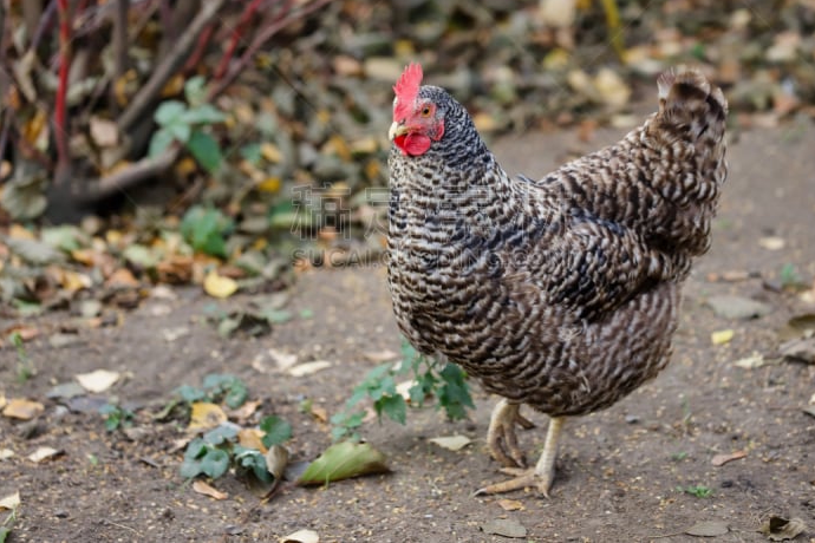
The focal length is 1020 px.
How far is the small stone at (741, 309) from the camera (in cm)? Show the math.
Endpoints: (709, 307), (768, 307)
Real size ≈ 25.9 cm
Size in pixels = 768 − 709 = 59 px
Distance = focal length × real size / size in pixels = 1020 × 25.9 / 59 = 447.8 cm
